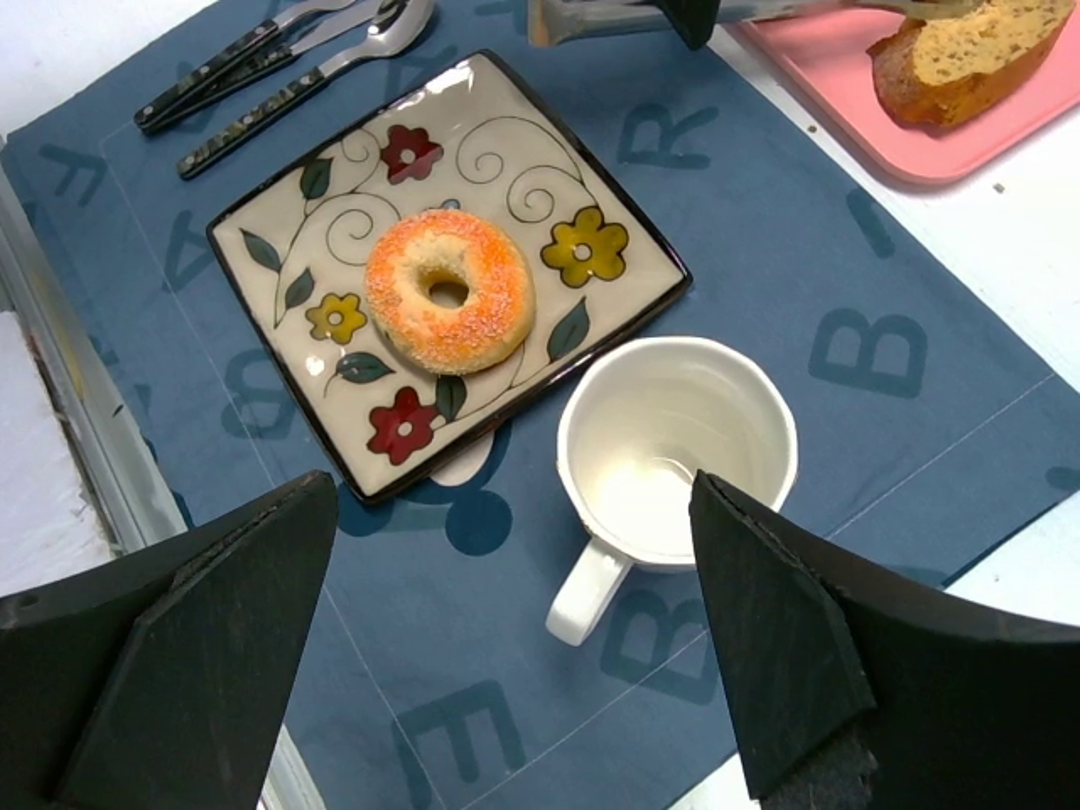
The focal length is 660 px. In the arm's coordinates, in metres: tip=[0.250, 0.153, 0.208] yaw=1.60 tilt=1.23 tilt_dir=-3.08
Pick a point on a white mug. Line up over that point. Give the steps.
White mug: pixel (665, 409)
Going straight down, the gripper lands at: (565, 576)
Gap right in the image ≈ 0.047 m
Gap up in the image ≈ 0.062 m
Image right, in the arm's axes = (cos(yaw), sin(yaw)) = (cos(1.60), sin(1.60)) = (-0.029, 1.000)
Image up, in the arm's axes = (-sin(yaw), cos(yaw)) = (-1.000, -0.029)
Move = gap right × image right + gap up × image up = 0.047 × (-0.029, 1.000) + 0.062 × (-1.000, -0.029) = (-0.063, 0.045) m
Target = tip + move = (0.250, 0.153) + (-0.063, 0.045) = (0.187, 0.198) m
Distance to move = √((-0.063)² + 0.045²) = 0.077 m
Lined up to begin with (within 0.02 m)? 0.077 ≥ 0.02, so no
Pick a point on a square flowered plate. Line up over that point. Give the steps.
Square flowered plate: pixel (469, 144)
Going straight down, the gripper lands at: (565, 576)
Gap right in the image ≈ -0.056 m
Gap up in the image ≈ 0.255 m
Image right, in the arm's axes = (cos(yaw), sin(yaw)) = (cos(1.60), sin(1.60)) = (-0.029, 1.000)
Image up, in the arm's axes = (-sin(yaw), cos(yaw)) = (-1.000, -0.029)
Move = gap right × image right + gap up × image up = -0.056 × (-0.029, 1.000) + 0.255 × (-1.000, -0.029) = (-0.253, -0.063) m
Target = tip + move = (0.250, 0.153) + (-0.253, -0.063) = (-0.003, 0.090) m
Distance to move = √((-0.253)² + (-0.063)²) = 0.261 m
Lined up to begin with (within 0.02 m)? 0.261 ≥ 0.02, so no
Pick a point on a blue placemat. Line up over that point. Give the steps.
Blue placemat: pixel (436, 699)
Going straight down, the gripper lands at: (565, 576)
Gap right in the image ≈ -0.063 m
Gap up in the image ≈ -0.058 m
Image right, in the arm's axes = (cos(yaw), sin(yaw)) = (cos(1.60), sin(1.60)) = (-0.029, 1.000)
Image up, in the arm's axes = (-sin(yaw), cos(yaw)) = (-1.000, -0.029)
Move = gap right × image right + gap up × image up = -0.063 × (-0.029, 1.000) + (-0.058) × (-1.000, -0.029) = (0.060, -0.061) m
Target = tip + move = (0.250, 0.153) + (0.060, -0.061) = (0.310, 0.092) m
Distance to move = √(0.060² + (-0.061)²) = 0.086 m
Lined up to begin with (within 0.02 m)? 0.086 ≥ 0.02, so no
